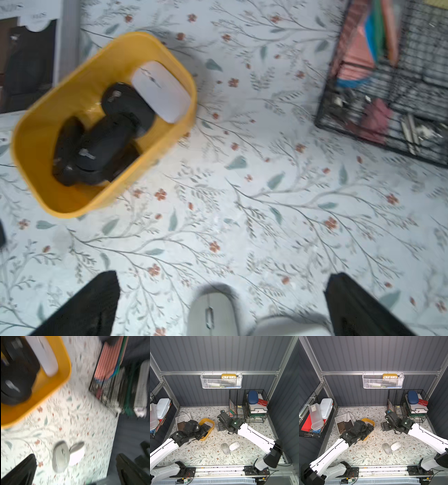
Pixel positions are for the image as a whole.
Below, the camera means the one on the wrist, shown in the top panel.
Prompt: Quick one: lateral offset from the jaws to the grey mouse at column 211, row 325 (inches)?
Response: left: 0.8 inches

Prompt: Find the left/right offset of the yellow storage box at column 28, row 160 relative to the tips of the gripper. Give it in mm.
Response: left: 274 millimeters

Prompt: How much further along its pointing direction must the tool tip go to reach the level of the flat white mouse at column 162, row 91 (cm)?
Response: ~30.1 centimeters

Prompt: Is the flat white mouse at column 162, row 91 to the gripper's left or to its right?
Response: left

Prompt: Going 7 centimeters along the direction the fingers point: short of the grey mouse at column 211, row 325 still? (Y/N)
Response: Y

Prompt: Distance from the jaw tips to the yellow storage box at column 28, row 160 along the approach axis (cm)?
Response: ~21.8 centimeters

